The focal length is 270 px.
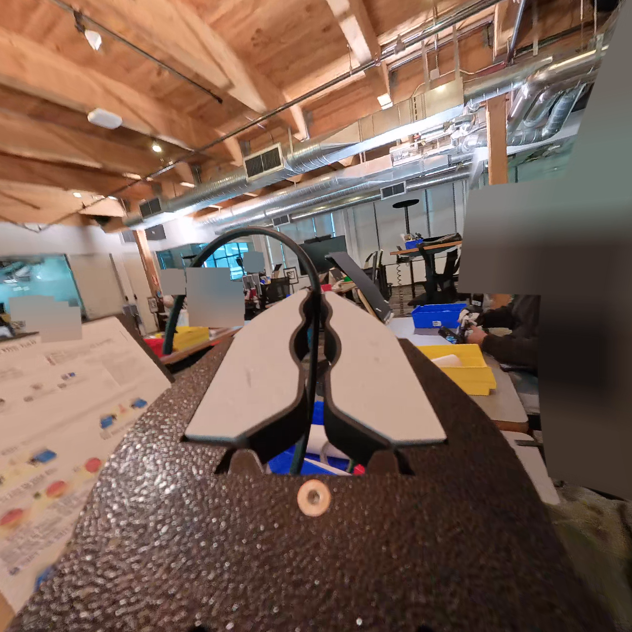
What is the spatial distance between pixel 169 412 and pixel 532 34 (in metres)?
4.58

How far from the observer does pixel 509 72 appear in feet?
8.73

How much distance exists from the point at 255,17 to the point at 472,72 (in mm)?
2515

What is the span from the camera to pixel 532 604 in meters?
0.04

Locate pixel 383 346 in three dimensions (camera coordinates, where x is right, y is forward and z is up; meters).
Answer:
(0.023, 0.091, -0.010)

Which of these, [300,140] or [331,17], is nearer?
[331,17]

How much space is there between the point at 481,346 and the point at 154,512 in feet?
4.11

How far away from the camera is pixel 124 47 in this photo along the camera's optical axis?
248.7 centimetres

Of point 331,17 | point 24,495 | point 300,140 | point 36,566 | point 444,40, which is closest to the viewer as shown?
point 36,566

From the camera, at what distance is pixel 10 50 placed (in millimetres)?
2162

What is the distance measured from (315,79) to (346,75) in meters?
1.15

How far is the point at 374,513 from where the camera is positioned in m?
0.05

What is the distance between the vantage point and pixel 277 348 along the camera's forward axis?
3.52 inches

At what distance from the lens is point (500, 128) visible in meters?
3.17

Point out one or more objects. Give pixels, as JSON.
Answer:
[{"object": "dark cable", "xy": [309, 270]}]

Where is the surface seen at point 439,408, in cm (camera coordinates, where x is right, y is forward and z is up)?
(3.3, 7.0, -2.4)

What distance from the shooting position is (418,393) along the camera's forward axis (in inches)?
2.92

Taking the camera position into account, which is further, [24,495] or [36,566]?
[24,495]
